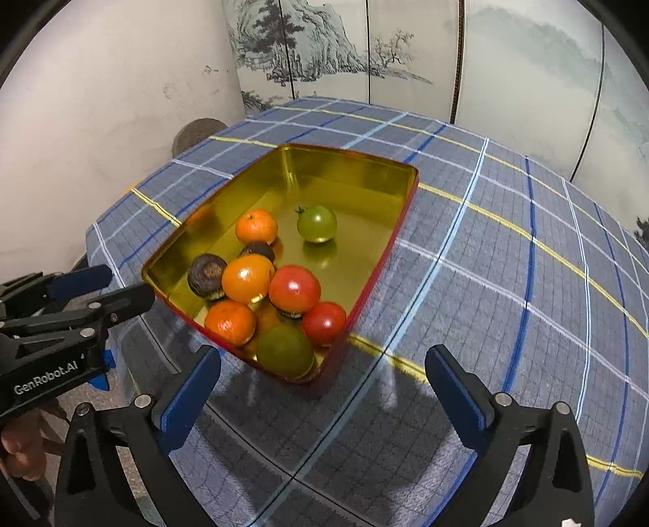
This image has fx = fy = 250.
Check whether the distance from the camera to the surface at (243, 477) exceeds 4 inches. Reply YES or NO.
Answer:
YES
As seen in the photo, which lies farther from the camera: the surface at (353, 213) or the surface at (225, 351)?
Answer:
surface at (353, 213)
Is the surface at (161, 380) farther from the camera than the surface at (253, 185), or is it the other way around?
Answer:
surface at (253, 185)
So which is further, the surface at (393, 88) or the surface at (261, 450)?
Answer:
surface at (393, 88)
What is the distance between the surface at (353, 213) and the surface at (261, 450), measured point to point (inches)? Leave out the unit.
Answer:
9.3
